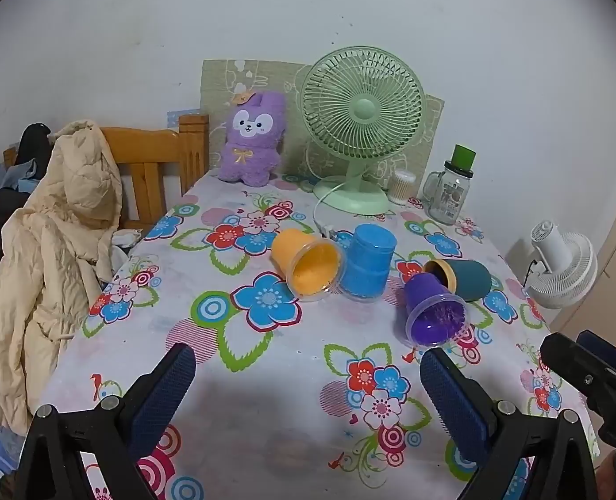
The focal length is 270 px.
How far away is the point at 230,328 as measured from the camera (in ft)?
0.901

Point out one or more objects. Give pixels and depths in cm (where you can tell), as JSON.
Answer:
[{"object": "cream jacket", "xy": [51, 259]}, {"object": "wooden chair", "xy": [161, 158], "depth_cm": 60.7}]

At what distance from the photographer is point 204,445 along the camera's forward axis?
0.550 feet

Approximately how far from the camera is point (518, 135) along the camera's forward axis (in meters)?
0.569

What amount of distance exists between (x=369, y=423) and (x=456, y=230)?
0.520 metres

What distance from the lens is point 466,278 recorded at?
1.091ft

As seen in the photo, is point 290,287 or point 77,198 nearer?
point 290,287

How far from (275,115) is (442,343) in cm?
53.8

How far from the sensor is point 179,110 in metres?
0.579

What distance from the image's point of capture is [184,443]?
0.164m

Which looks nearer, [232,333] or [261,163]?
[232,333]

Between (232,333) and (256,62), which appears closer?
(232,333)

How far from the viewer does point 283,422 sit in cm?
19.9

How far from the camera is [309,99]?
1.376 feet

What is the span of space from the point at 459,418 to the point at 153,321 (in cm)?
29.6

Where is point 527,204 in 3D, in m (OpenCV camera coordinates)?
(0.735, -0.169, 0.685)

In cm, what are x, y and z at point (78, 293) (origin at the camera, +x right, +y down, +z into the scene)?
(-36.8, 6.3, 31.7)

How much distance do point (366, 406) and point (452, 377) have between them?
0.563ft
